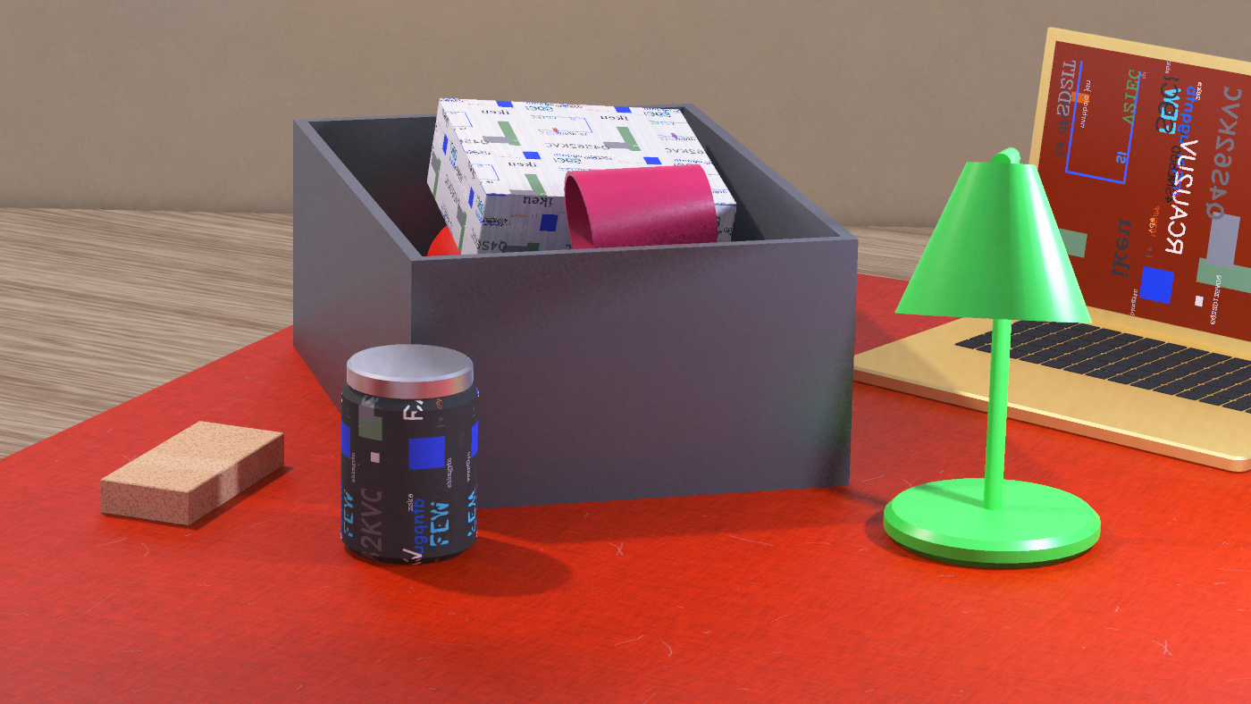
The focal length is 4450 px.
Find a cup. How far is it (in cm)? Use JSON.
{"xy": [640, 206], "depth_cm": 295.9}
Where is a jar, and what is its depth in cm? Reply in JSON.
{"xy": [408, 454], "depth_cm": 277.0}
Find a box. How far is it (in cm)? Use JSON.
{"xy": [192, 473], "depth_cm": 289.0}
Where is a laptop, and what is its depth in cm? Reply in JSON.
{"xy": [1136, 259], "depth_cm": 331.0}
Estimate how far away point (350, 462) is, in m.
2.791
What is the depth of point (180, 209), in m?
6.733
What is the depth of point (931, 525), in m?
2.836
